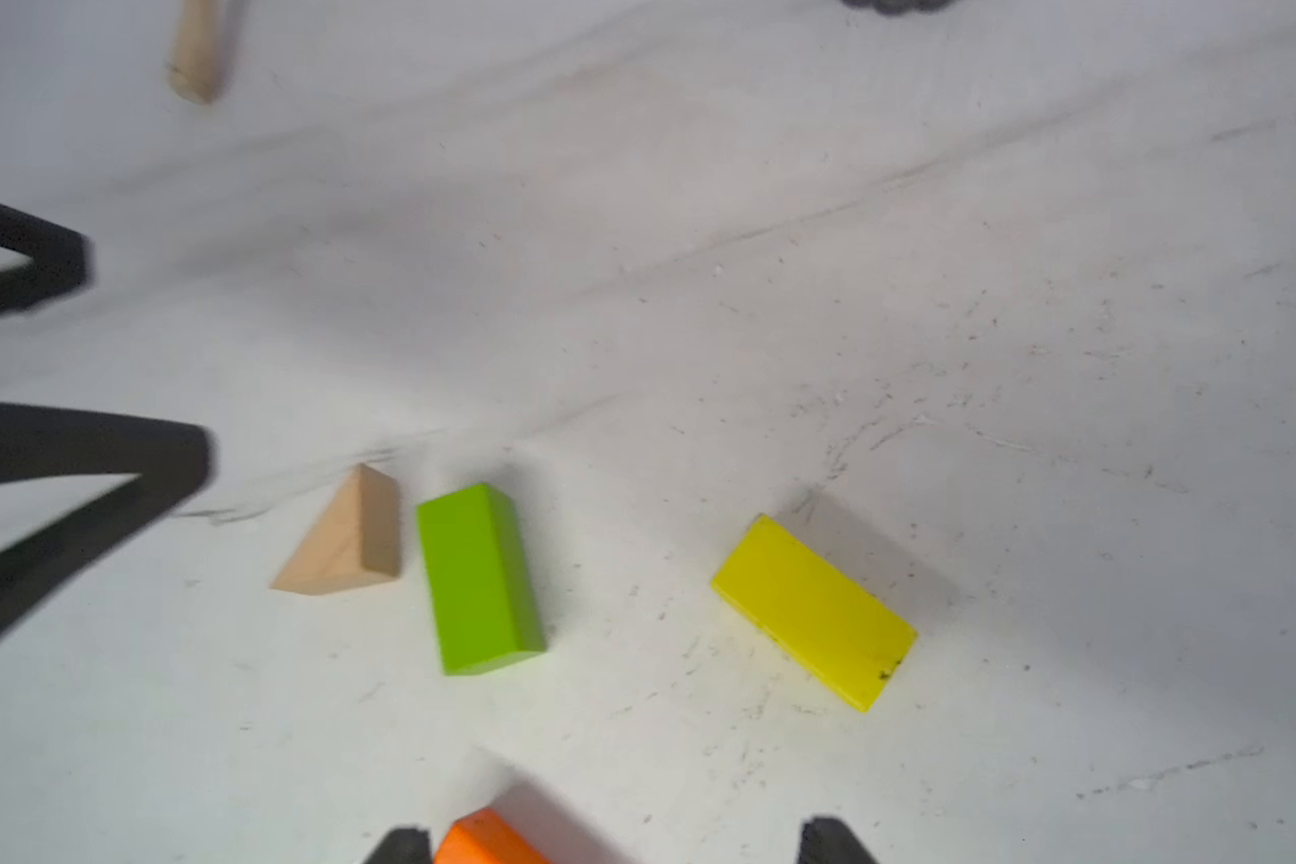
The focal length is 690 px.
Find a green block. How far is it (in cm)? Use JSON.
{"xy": [467, 523], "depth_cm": 25.3}
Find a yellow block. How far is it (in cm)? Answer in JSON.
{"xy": [794, 595], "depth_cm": 22.3}
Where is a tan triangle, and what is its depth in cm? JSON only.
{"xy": [350, 548], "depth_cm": 26.3}
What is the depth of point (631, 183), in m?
0.31
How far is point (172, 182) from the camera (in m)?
0.38
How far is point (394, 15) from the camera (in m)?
0.37
